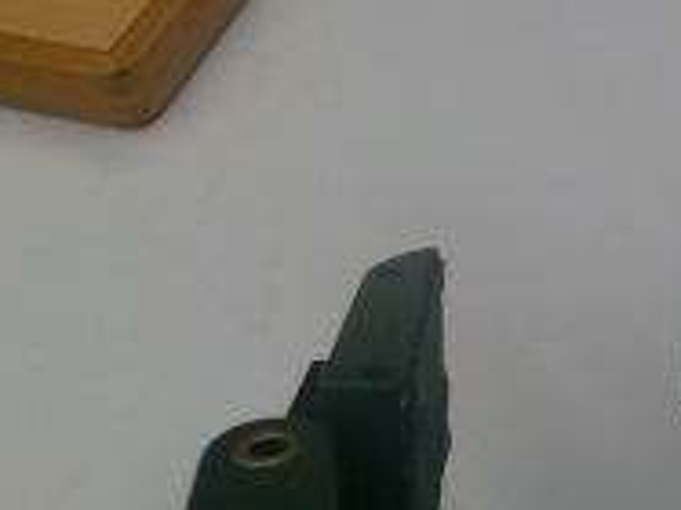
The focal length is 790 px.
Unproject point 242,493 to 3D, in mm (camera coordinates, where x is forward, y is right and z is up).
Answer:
(68, -8, -20)

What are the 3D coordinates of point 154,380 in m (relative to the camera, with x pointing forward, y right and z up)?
(0.191, -0.041, -0.029)

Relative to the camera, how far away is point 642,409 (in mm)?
166

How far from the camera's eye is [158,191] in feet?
0.740

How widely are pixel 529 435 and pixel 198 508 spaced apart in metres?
0.115

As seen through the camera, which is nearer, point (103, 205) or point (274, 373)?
point (274, 373)

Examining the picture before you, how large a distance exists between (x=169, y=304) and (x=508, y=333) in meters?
0.082

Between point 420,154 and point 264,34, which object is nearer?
point 420,154

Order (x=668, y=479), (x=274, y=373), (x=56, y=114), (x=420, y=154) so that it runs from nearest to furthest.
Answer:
(x=668, y=479) < (x=274, y=373) < (x=420, y=154) < (x=56, y=114)

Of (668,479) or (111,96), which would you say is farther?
(111,96)

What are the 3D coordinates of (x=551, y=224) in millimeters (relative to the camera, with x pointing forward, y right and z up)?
(199, 55, 8)

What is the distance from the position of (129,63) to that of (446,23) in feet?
0.311

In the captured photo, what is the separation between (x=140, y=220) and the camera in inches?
8.69

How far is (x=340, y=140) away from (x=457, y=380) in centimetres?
8.3

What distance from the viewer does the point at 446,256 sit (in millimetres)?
199

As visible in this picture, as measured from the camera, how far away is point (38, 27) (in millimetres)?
240

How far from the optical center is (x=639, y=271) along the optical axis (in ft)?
0.613

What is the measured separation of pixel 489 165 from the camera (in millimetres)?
214

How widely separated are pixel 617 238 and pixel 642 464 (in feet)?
0.197

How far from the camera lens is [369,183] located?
8.51 inches

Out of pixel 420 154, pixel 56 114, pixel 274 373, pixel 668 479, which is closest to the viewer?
pixel 668 479

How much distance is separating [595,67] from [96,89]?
5.57 inches

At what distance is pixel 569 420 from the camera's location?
0.167 m
